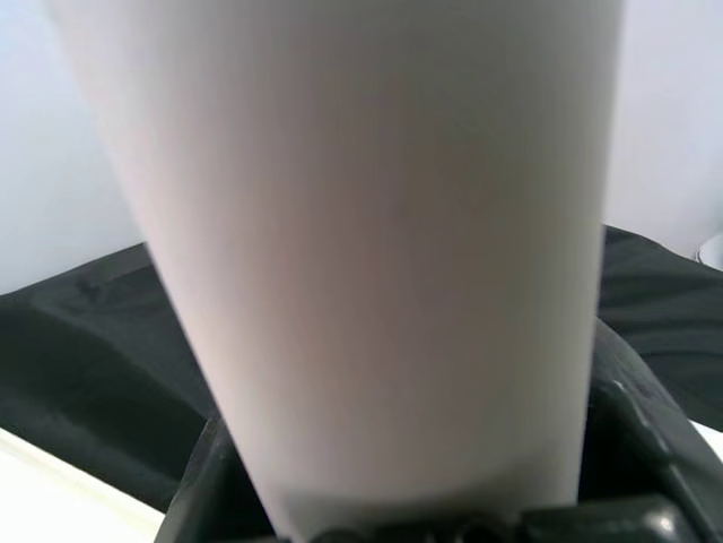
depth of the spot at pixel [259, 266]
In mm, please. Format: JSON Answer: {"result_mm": 51}
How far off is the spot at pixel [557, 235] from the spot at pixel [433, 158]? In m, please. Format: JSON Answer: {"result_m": 0.019}
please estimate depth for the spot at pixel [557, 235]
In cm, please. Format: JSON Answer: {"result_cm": 5.3}
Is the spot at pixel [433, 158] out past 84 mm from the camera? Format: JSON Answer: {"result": false}
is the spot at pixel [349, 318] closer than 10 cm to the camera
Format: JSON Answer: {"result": true}
